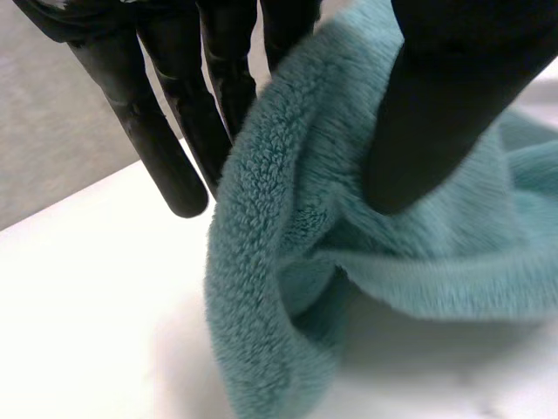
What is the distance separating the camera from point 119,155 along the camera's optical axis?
2.151ft

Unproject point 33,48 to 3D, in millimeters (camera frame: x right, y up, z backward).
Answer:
(-390, 260, -538)

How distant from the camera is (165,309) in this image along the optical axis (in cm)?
36.0

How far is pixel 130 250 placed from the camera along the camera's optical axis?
0.453 m

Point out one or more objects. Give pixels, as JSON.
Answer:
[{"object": "towel", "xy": [279, 262]}]

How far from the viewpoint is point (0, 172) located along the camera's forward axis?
0.550m

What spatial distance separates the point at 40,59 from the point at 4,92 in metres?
0.076

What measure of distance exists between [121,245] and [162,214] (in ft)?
0.243

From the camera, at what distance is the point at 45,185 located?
59.2cm

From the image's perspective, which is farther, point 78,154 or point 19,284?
point 78,154

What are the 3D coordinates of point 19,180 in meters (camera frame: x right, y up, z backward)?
(-0.436, 0.054, -0.568)

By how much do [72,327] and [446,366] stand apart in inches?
14.27

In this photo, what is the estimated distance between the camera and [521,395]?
0.222m

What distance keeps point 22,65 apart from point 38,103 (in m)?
0.057

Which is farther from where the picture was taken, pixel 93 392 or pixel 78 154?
pixel 78 154

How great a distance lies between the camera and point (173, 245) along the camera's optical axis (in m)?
0.445

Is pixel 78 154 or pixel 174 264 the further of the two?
pixel 78 154

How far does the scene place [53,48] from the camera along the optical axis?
55.3 centimetres
